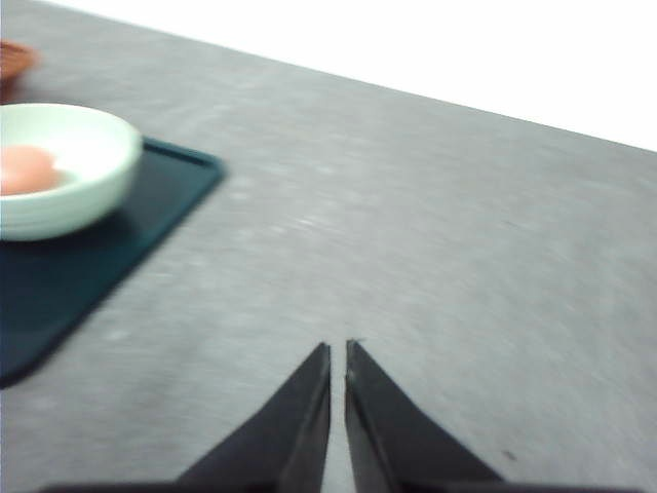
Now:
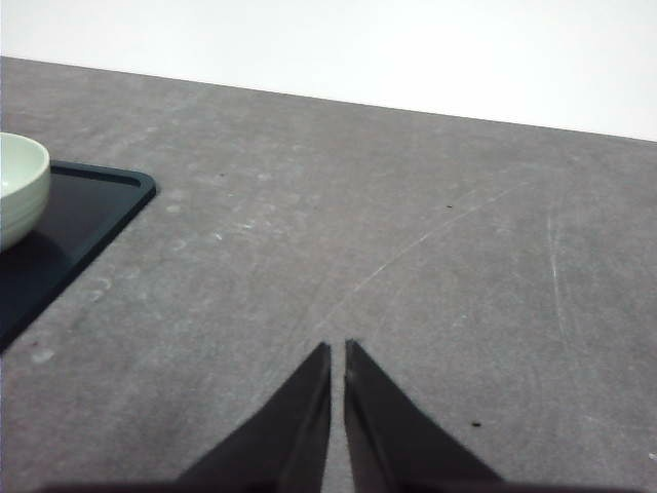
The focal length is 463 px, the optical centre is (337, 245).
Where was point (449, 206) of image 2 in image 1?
[505, 222]
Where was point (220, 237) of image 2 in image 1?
[281, 231]
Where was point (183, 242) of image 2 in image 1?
[247, 233]
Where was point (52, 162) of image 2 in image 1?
hidden
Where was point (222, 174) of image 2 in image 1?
[286, 163]
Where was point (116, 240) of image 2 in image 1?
[186, 224]
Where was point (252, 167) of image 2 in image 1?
[314, 159]
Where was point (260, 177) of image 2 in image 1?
[323, 170]
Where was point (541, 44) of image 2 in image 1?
[626, 56]
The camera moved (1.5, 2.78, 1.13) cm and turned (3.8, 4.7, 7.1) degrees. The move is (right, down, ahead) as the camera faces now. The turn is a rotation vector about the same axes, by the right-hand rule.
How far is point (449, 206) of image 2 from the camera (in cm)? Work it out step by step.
In image 1: (505, 222)
Lens distortion: small
Without the rotation = (505, 222) rotated by (-3.8, -4.7, -7.1) degrees = (461, 235)
Shift in y = 235 - 206 = 29 px
Pixels from centre = 235 - 245 = -10 px
Depth = (focal length * move down - pixels from centre * move ahead) / shift = (463 * 2.78 - (-10) * 1.13) / 29 = (1287.14 - (-11.3)) / 29 = 1298.44 / 29 = 44.8 cm
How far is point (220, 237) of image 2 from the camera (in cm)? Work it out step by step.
In image 1: (281, 231)
Lens distortion: small
Without the rotation = (281, 231) rotated by (-3.8, -4.7, -7.1) degrees = (243, 271)
Shift in y = 271 - 237 = 34 px
Pixels from centre = 271 - 245 = 26 px
Depth = (focal length * move down - pixels from centre * move ahead) / shift = (463 * 2.78 - 26 * 1.13) / 34 = (1287.14 - 29.38) / 34 = 1257.76 / 34 = 37.0 cm
